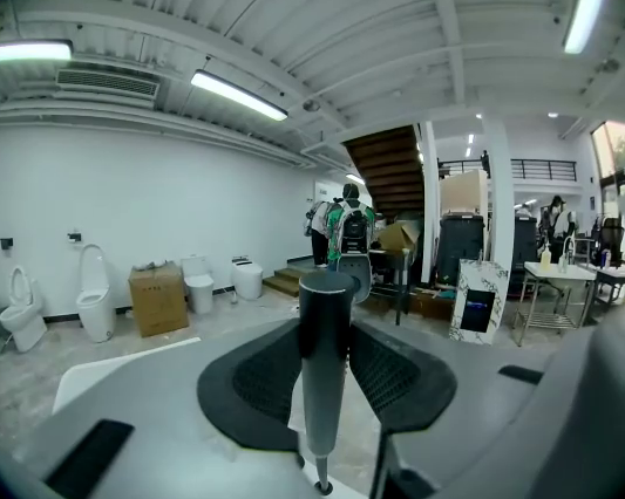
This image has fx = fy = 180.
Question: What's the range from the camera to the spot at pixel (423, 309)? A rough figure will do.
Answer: 78 in.

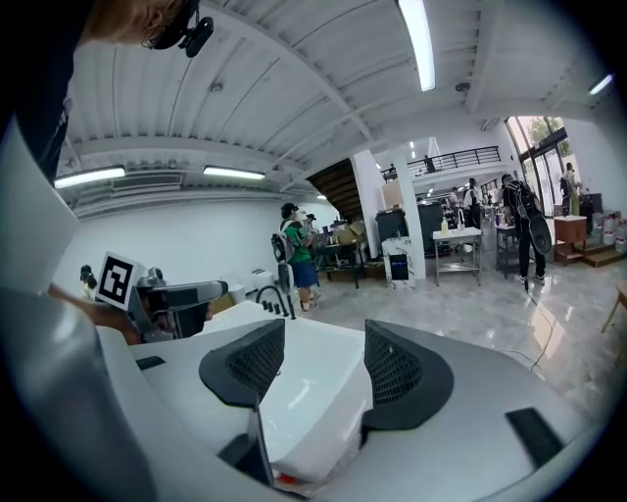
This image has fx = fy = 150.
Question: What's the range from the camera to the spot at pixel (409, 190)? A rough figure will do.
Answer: 89 in.

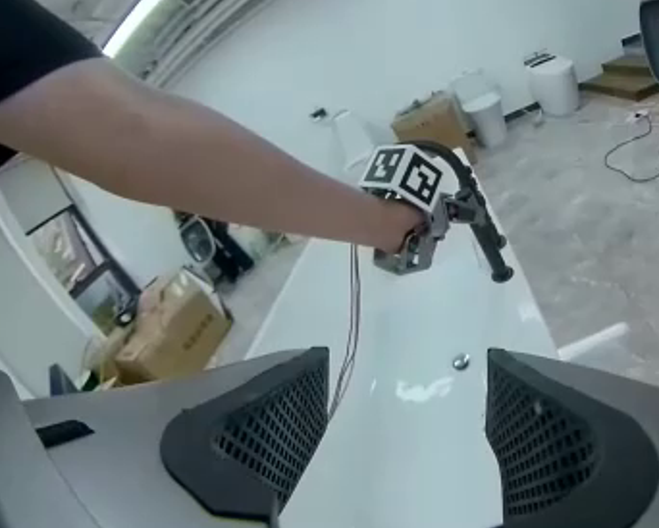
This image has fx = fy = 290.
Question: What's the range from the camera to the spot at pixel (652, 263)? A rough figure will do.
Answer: 27 in.

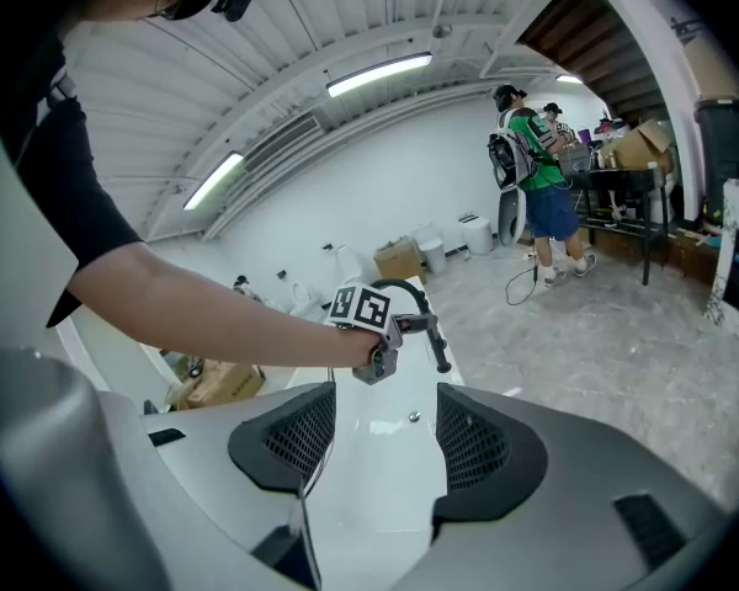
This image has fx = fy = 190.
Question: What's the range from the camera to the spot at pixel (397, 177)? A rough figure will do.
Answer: 108 in.

